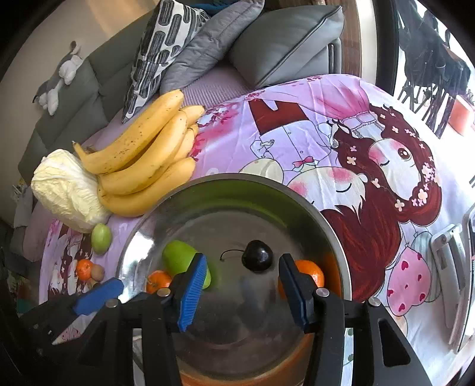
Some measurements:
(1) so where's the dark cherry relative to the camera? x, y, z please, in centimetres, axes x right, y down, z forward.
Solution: (1.5, 4.0, 15.1)
